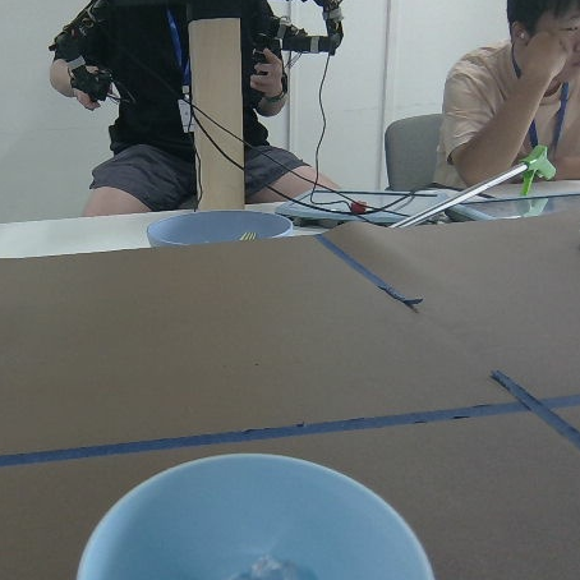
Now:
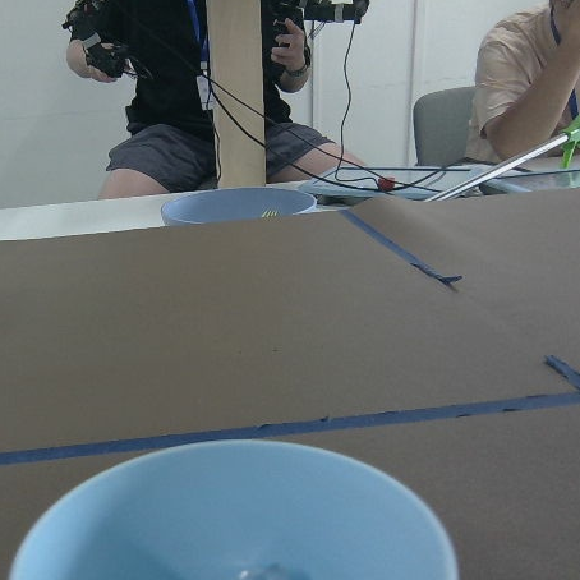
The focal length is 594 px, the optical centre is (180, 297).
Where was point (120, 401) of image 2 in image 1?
[120, 409]
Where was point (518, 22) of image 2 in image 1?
[481, 56]
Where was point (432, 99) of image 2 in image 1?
[403, 124]
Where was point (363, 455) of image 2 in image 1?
[334, 455]
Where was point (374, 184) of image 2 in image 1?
[347, 208]
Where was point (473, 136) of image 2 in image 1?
[440, 161]
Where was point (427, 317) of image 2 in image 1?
[391, 336]
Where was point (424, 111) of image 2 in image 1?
[395, 136]
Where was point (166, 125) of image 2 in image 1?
[148, 146]
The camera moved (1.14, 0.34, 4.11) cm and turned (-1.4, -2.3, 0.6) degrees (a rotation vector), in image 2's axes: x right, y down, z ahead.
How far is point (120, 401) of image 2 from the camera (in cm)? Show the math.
In image 1: (120, 409)
Lens distortion: small
With the camera's turn undone = (120, 409) rotated by (1.4, 2.3, -0.6) degrees = (145, 394)
Shift in x = 145 - 120 = 25 px
Pixels from centre = 145 - 180 = -35 px
Depth = (focal length · move right - pixels from centre · move ahead) / shift = (594 · 1.14 - (-35) · 4.11) / 25 = (677.16 - (-143.85)) / 25 = 821.01 / 25 = 32.8 cm
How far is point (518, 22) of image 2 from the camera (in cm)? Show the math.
In image 1: (481, 56)
Lens distortion: small
With the camera's turn undone = (481, 56) rotated by (1.4, 2.3, -0.6) degrees = (512, 30)
Shift in y = 30 - 22 = 8 px, too small to triangulate
Depth ≈ 139.1 cm
